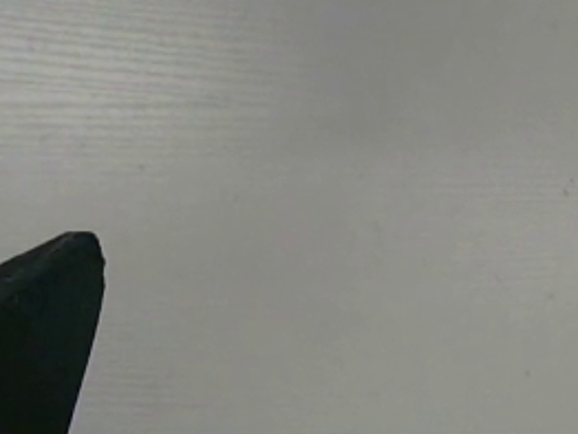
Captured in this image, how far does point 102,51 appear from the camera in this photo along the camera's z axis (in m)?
0.40

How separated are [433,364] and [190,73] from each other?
177mm

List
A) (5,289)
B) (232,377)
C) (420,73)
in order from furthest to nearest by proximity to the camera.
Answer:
(420,73) > (232,377) > (5,289)

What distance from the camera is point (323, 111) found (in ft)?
1.35

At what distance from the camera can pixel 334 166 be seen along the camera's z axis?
0.41 m

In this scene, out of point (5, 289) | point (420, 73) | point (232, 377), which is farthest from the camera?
point (420, 73)

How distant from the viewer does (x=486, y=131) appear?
0.42m

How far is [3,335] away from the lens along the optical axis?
0.381 ft

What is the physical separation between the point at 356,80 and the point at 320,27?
0.102ft

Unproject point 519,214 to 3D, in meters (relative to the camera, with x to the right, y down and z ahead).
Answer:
(0.114, -0.001, 0.420)

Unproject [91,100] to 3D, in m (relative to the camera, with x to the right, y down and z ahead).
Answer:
(-0.089, -0.053, 0.399)

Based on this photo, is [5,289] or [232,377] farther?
[232,377]

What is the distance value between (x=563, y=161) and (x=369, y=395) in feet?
0.50

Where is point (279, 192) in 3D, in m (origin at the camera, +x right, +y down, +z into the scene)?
(-0.004, -0.012, 0.405)

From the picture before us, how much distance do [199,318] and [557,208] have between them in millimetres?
182

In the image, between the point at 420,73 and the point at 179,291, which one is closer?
the point at 179,291

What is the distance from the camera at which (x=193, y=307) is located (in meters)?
0.40

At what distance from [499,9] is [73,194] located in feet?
0.75

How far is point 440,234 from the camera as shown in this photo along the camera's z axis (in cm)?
41.3

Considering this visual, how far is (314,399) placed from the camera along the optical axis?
398mm

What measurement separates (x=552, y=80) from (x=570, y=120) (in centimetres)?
2.2

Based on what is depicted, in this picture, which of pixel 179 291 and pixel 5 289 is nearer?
pixel 5 289

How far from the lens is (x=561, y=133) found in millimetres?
427
